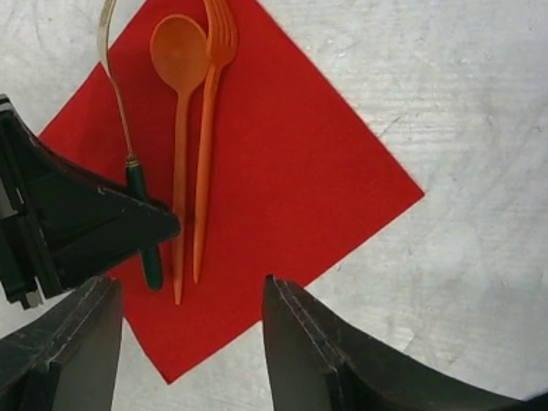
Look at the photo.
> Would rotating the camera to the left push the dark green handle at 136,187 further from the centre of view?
No
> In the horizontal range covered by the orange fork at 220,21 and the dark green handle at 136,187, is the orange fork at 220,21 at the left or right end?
Right
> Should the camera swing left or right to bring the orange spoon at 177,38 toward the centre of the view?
Left
